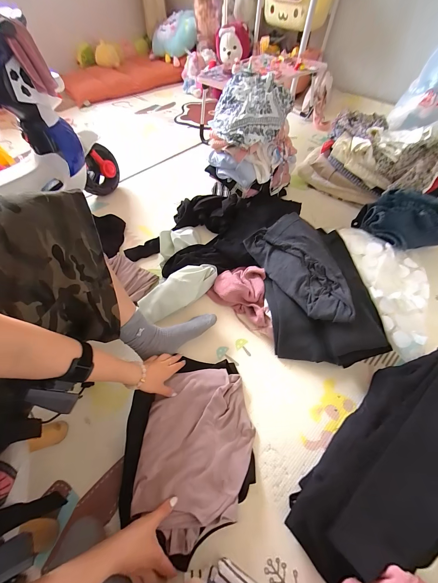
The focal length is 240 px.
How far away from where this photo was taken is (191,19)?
1.600 m

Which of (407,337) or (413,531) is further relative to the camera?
(407,337)

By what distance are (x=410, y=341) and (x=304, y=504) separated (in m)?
0.444

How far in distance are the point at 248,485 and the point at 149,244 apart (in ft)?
2.450

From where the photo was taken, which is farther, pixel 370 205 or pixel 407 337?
pixel 370 205

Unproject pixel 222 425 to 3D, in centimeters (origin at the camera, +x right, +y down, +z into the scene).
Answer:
(0.8, 29.2, 51.7)

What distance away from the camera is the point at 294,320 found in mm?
616

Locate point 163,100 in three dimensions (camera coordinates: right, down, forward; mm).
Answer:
(-418, -1433, 1775)

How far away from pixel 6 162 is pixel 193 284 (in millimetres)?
1215

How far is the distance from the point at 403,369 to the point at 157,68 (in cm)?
265.7

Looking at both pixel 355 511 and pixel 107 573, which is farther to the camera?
pixel 355 511

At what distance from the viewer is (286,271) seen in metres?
0.667

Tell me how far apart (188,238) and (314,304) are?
47.6 cm

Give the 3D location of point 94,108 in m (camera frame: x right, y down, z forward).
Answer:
(-0.894, -1.318, 1.709)

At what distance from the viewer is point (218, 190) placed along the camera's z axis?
0.985 meters

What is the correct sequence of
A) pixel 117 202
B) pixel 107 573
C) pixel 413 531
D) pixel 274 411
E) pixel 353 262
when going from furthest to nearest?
pixel 117 202 > pixel 353 262 > pixel 274 411 > pixel 413 531 > pixel 107 573

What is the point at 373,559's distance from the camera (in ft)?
1.201

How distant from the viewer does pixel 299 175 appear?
1.031 m

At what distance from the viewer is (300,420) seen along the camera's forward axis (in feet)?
1.811

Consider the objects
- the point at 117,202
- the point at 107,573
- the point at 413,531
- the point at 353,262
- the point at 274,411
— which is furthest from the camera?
the point at 117,202

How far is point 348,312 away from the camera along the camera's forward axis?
1.843ft

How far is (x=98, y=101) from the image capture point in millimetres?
1741

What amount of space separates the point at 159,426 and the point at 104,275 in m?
0.334
